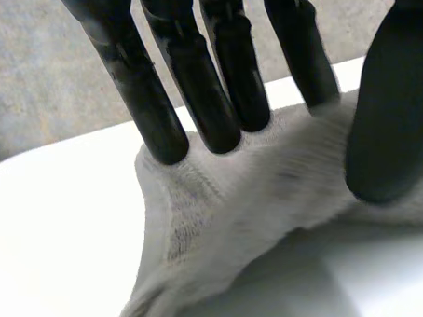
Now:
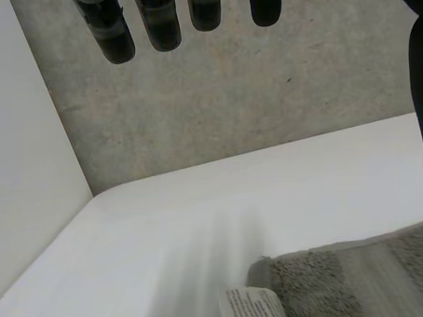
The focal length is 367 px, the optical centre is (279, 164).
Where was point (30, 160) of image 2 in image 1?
out of view
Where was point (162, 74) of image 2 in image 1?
[60, 43]
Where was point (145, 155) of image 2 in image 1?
[50, 121]
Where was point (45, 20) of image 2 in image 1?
out of view
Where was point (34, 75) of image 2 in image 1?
out of view
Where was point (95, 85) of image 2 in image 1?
out of view
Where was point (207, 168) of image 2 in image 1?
[112, 130]
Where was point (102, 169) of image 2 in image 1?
[7, 136]
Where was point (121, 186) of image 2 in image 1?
[28, 151]
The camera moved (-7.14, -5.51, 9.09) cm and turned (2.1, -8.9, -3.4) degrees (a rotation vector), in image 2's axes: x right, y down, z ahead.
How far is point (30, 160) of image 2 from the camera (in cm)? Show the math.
In image 1: out of view, so can't triangulate
Depth by eye ~ 45.4 cm
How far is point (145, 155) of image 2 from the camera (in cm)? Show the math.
In image 1: (50, 121)
Lens distortion: small
With the camera's turn undone = (50, 121) rotated by (-2.1, 8.9, 3.4) degrees = (126, 127)
Disparity in y = 127 - 155 = -28 px
Pixels from centre = 127 - 164 = -37 px
Depth = (focal length * move down - pixels from centre * move ahead) / disparity = (367 * (-5.51) - (-37) * 9.09) / (-28) = (-2022.17 - (-336.33)) / (-28) = -1685.84 / (-28) = 60.2 cm
